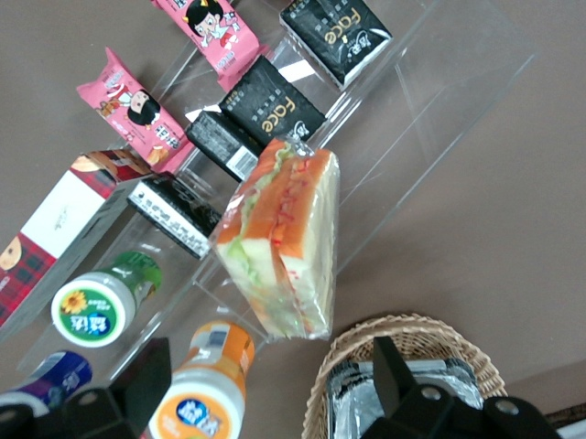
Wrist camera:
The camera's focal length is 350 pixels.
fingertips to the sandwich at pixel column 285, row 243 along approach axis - 1.1 cm
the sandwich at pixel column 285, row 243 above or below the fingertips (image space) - above
